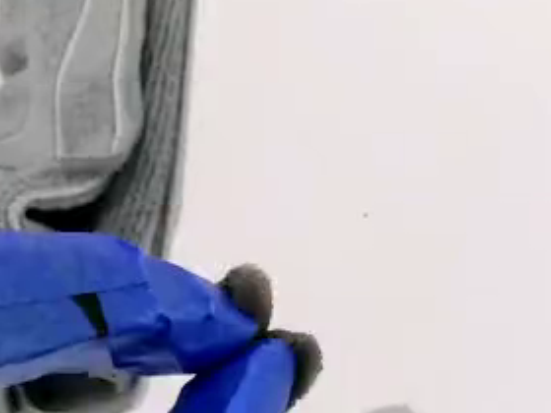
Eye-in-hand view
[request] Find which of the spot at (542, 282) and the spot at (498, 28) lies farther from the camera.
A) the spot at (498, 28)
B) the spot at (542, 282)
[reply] A
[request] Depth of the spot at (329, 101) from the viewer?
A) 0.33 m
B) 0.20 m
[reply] B
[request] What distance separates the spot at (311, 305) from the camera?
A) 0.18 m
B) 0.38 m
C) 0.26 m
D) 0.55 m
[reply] A
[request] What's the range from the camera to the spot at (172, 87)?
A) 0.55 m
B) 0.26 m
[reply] B
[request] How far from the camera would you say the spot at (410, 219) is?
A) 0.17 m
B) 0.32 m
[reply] A
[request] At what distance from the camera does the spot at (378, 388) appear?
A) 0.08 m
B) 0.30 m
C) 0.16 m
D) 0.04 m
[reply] C
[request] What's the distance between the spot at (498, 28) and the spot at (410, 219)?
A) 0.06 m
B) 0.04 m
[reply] B
